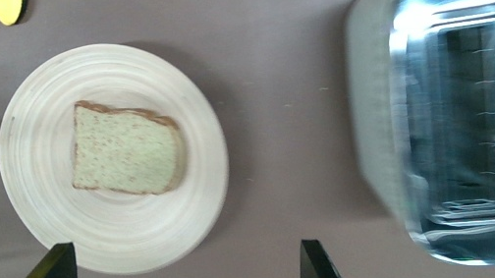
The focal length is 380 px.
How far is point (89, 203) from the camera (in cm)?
53.0
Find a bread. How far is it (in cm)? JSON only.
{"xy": [129, 151], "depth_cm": 49.2}
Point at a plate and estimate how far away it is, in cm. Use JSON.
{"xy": [123, 233], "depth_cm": 52.1}
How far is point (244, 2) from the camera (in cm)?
46.7
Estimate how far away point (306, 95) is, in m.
0.475
